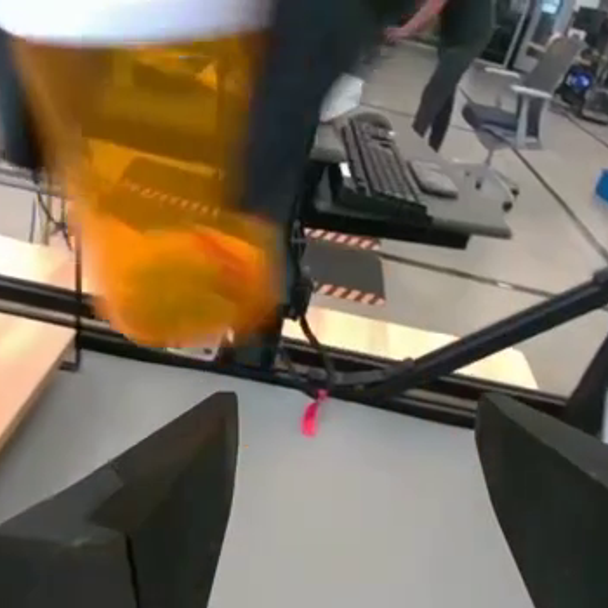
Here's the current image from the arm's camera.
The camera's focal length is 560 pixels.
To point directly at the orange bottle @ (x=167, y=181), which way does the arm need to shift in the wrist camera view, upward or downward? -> up
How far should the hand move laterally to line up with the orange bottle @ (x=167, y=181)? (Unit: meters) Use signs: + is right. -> -0.033
